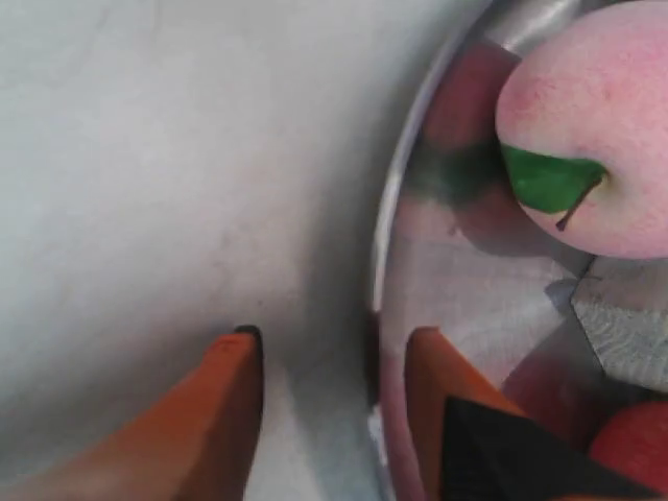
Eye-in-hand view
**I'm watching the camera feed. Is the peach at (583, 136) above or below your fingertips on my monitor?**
above

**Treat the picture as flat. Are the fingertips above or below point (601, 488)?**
above

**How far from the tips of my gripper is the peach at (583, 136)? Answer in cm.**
about 8 cm

